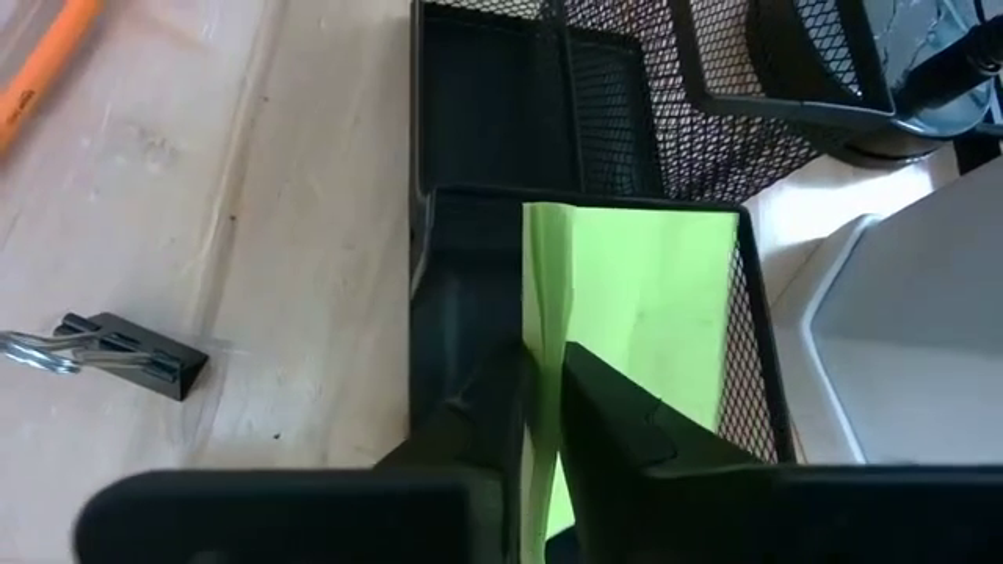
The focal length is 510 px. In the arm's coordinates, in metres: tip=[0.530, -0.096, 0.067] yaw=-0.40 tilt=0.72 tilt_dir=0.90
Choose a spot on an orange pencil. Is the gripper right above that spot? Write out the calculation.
Orange pencil: pixel (33, 80)
Where the gripper would land: (482, 397)
Gap right in the image ≈ -0.149 m
Gap up in the image ≈ 0.093 m
Image right, in the arm's axes = (cos(yaw), sin(yaw)) = (cos(-0.40), sin(-0.40)) = (0.921, -0.389)
Image up, in the arm's axes = (-sin(yaw), cos(yaw)) = (0.389, 0.921)
Move = gap right * image right + gap up * image up = -0.149 * (0.921, -0.389) + 0.093 * (0.389, 0.921) = (-0.101, 0.144) m
Goal = tip + move = (0.530, -0.096) + (-0.101, 0.144) = (0.429, 0.048) m
Distance to move = sqrt((-0.101)^2 + 0.144^2) = 0.176 m
Lined up (within 0.02 m)? 0.176 >= 0.02, so no
